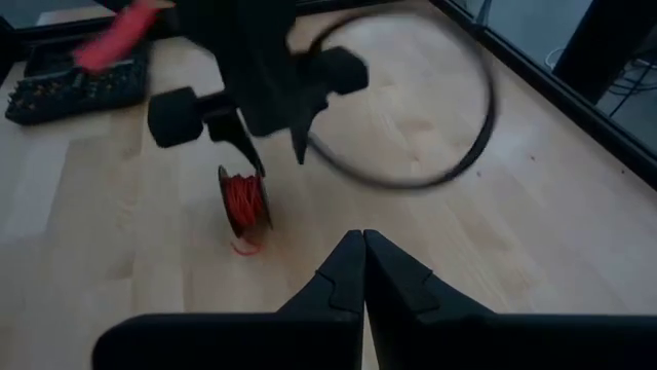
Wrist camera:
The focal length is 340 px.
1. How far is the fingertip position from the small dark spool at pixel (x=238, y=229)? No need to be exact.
8in
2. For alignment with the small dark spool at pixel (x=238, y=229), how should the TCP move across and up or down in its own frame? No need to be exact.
left 4in, down 3in
